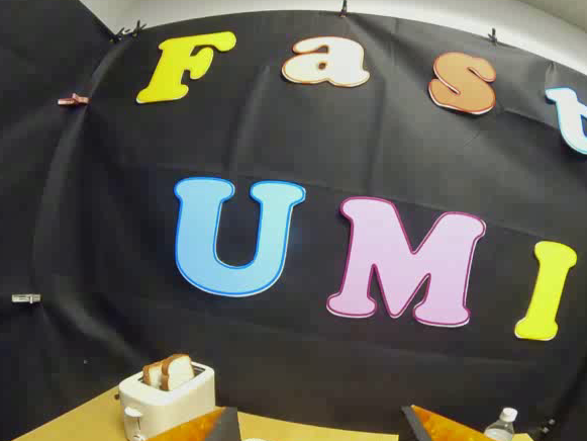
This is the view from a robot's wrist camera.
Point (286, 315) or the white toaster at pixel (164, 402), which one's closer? The white toaster at pixel (164, 402)
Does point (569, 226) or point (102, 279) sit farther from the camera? Point (102, 279)
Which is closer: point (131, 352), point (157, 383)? Point (157, 383)
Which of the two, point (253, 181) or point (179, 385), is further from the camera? Point (253, 181)
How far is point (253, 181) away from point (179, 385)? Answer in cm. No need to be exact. Approx. 55cm
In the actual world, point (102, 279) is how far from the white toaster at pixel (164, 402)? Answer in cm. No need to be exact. Approx. 52cm
